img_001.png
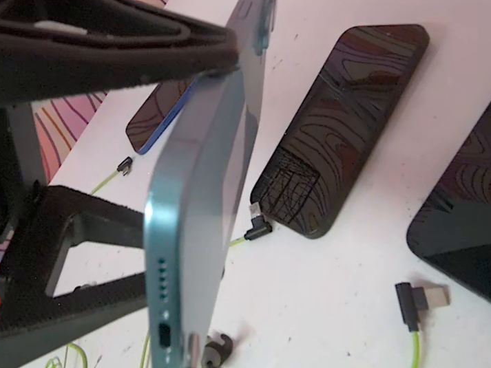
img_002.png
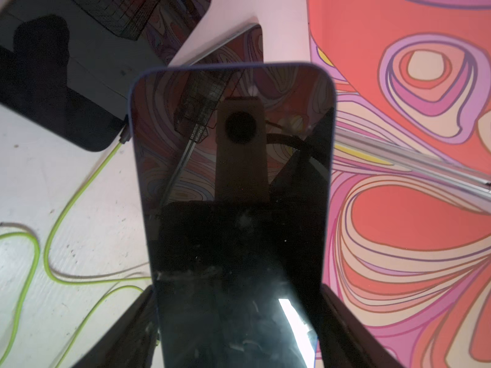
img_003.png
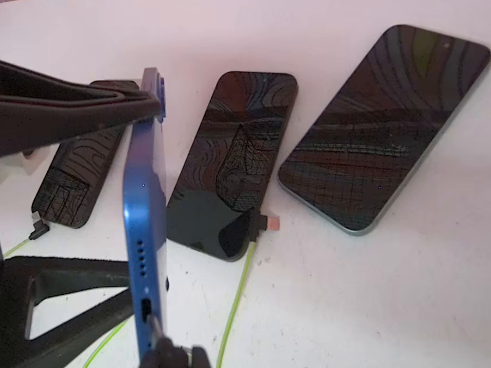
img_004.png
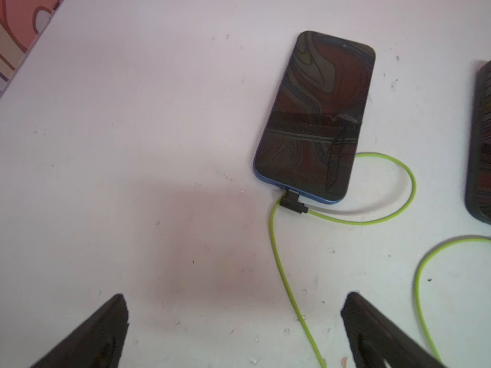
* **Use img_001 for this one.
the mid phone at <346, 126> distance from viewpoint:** 31.3cm
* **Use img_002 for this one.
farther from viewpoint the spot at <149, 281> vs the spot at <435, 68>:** The spot at <435, 68>
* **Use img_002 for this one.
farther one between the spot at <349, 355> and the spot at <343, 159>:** The spot at <343, 159>
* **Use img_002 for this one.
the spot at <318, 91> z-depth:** 7.1cm
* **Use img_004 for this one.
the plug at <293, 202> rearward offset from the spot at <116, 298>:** 7.9cm
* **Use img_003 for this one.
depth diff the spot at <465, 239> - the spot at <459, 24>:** -6.0cm
